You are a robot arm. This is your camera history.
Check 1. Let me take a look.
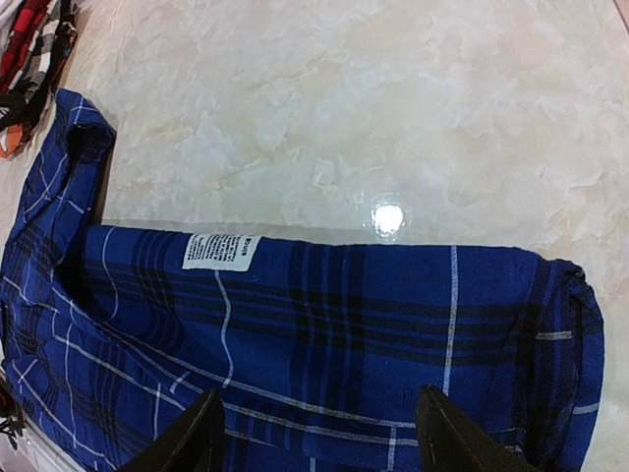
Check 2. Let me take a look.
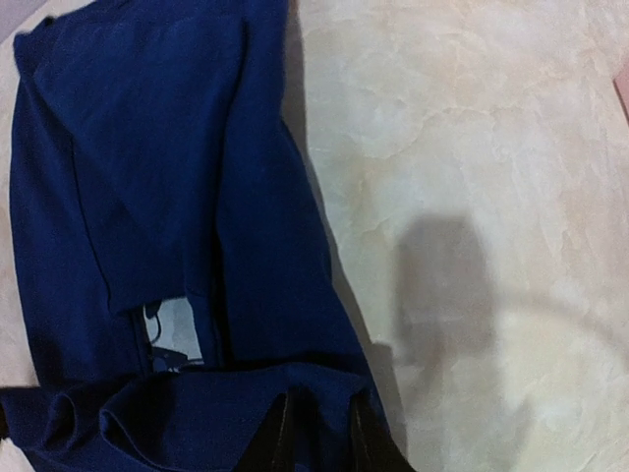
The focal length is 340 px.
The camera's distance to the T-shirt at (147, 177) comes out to 12.8 cm.
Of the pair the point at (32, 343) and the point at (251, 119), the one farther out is the point at (32, 343).
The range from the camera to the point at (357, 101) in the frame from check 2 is 14.2 cm.
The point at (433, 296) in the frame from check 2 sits 13.3 cm from the camera.
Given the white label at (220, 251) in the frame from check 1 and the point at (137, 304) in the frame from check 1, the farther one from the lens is the point at (137, 304) in the frame from check 1.
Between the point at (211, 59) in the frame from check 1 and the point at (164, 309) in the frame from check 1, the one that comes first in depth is the point at (164, 309) in the frame from check 1.
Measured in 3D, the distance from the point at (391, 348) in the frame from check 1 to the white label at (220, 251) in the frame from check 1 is 10.8 cm.
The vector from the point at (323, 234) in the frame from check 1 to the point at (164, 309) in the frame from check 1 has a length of 12.5 cm.
